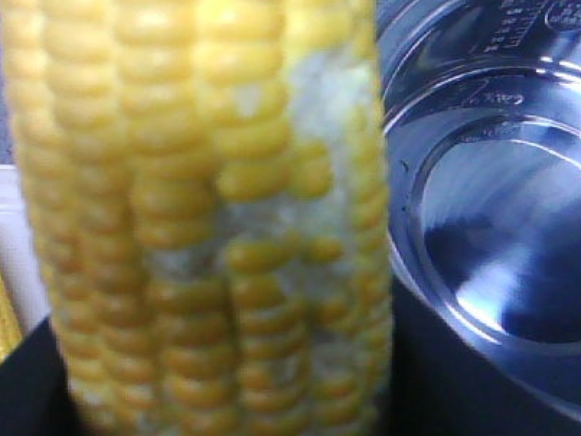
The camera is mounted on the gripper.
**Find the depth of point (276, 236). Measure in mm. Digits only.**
81

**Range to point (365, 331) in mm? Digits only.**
93

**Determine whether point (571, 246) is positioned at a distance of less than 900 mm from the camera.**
yes

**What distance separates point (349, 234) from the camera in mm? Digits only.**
86

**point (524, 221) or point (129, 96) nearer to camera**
point (129, 96)

